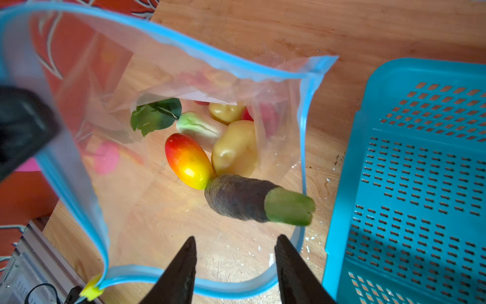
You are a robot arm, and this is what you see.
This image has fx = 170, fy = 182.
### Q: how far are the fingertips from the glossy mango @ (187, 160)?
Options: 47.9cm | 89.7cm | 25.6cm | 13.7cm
13.7cm

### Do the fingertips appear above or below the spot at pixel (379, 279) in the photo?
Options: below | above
above

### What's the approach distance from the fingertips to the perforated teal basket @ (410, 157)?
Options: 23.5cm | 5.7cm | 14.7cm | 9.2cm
14.7cm

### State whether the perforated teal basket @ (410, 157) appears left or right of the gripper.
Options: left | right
right

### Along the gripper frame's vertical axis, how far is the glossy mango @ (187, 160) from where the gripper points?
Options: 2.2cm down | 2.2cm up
2.2cm down

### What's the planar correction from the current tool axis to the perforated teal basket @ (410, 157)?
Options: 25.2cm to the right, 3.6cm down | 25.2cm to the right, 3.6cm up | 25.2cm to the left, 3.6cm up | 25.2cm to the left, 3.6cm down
25.2cm to the right, 3.6cm down

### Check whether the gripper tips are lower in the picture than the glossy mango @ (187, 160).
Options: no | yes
yes

